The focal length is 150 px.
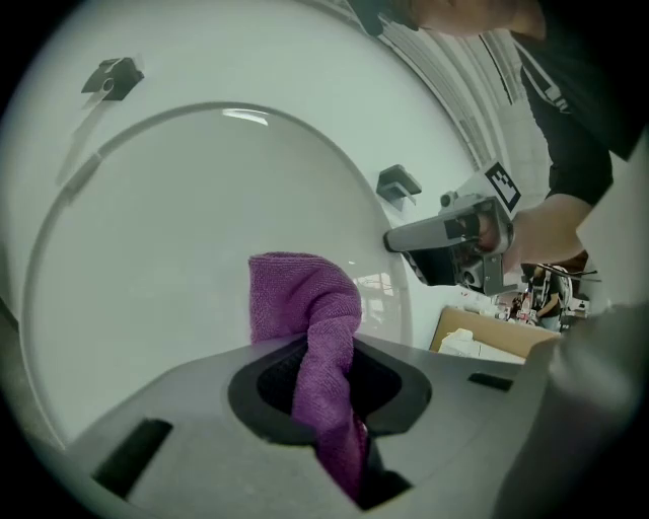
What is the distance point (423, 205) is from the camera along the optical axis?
2.271 feet

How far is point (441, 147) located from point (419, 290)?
3.615 feet

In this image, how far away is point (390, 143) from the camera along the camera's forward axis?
56.4 cm

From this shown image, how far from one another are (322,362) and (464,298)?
1362mm

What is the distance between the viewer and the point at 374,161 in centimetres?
51.8

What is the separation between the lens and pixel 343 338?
8.6 cm

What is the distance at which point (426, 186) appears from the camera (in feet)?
2.318

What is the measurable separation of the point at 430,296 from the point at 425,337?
28.1 centimetres

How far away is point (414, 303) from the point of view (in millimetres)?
696

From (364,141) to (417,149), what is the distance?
433mm

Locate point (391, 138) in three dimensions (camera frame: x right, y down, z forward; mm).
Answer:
(315, -558, 567)

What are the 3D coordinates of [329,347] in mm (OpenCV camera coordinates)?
(3, 53, 84)

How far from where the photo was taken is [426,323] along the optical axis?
2.598 feet

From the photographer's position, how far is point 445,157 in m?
0.870

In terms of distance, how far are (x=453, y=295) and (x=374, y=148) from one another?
1201 millimetres

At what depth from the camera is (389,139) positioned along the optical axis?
1.838 feet

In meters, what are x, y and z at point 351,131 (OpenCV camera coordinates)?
(0.101, -0.469, 0.463)

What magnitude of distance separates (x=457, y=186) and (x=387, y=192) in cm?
105.2
